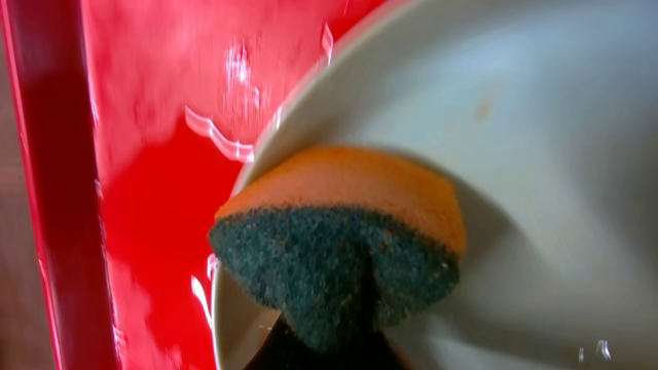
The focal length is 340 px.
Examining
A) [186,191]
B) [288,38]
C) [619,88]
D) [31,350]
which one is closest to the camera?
[619,88]

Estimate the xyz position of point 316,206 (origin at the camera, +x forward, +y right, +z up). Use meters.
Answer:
(0.070, -0.003, -0.004)

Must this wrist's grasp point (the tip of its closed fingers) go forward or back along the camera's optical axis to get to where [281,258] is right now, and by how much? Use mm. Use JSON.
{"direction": "back", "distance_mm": 26}

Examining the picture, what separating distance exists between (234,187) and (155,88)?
4.1cm

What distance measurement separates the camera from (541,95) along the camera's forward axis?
74 millimetres

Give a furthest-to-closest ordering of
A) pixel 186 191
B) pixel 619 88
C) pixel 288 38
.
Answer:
1. pixel 186 191
2. pixel 288 38
3. pixel 619 88

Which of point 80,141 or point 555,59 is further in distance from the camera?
point 80,141

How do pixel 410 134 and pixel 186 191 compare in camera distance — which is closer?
pixel 410 134

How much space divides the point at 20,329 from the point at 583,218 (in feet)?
0.761

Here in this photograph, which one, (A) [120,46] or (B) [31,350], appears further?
(B) [31,350]

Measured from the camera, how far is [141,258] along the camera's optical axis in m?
0.124

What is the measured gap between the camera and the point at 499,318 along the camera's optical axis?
8.6 centimetres

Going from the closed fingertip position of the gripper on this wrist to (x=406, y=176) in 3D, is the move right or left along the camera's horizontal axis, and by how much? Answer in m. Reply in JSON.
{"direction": "right", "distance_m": 0.019}

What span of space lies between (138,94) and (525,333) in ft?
0.446

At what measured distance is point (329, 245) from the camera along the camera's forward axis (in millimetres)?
67

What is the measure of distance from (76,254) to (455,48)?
0.145 m

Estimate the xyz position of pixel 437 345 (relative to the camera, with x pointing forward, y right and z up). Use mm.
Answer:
(92, 30, -44)

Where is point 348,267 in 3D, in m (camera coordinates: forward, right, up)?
(0.067, 0.004, -0.016)

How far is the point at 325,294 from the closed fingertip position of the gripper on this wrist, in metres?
0.032

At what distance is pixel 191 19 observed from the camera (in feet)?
0.325

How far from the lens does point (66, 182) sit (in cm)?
11.8

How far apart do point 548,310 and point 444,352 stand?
1.14 inches

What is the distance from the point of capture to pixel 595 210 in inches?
2.97

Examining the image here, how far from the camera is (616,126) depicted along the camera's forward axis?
0.072 metres

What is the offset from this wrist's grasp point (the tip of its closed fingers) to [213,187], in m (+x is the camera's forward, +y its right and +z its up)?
(0.013, -0.037, 0.033)

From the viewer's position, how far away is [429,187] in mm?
79
